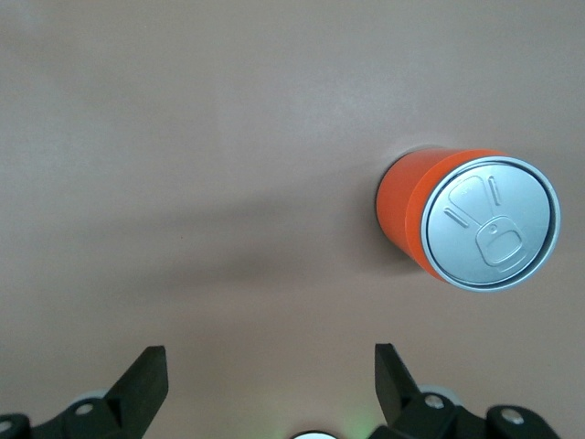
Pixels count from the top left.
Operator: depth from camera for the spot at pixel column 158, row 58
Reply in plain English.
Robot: The distance from the camera to the spot at pixel column 158, row 58 comes out to 569 millimeters.
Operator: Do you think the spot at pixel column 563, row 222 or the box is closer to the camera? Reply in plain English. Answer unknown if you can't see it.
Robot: unknown
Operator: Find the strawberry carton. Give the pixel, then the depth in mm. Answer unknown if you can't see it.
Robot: unknown
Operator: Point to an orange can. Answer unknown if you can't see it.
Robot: column 465, row 220
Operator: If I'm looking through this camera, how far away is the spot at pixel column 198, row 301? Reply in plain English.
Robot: The spot at pixel column 198, row 301 is at a depth of 655 millimeters.
